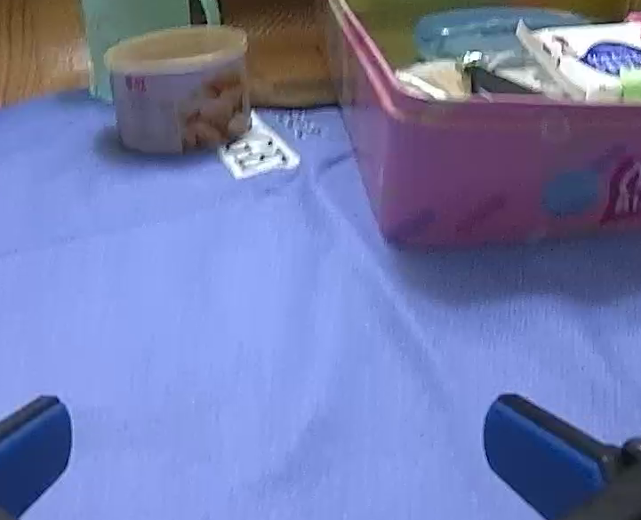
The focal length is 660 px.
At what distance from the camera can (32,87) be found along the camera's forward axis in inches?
18.75

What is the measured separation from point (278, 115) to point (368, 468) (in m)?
0.259

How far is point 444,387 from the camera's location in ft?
0.729

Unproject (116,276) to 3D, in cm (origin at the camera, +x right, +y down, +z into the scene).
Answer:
(-8.6, 0.7, 27.2)

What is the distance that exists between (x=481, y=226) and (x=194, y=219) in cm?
13.0

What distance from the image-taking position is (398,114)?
9.98 inches

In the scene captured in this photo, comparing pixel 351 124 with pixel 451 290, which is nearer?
pixel 451 290

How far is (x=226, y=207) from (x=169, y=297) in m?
0.066

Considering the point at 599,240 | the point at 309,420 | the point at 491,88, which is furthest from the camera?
the point at 491,88

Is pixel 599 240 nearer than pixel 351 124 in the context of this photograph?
Yes

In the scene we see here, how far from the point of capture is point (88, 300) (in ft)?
0.852

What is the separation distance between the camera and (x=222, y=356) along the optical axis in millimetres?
234

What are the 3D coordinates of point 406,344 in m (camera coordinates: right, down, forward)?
(0.031, 0.031, 0.238)

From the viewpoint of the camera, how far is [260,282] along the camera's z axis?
0.876 feet

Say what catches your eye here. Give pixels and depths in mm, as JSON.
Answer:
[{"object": "white tissue pack", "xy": [591, 56], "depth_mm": 361}, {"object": "blue cloth", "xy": [227, 278], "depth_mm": 269}, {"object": "pink biscuit tin", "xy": [591, 163], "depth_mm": 261}]

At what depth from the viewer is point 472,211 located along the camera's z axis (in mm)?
273

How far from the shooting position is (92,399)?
8.57 inches

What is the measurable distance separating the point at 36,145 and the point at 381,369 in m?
0.276
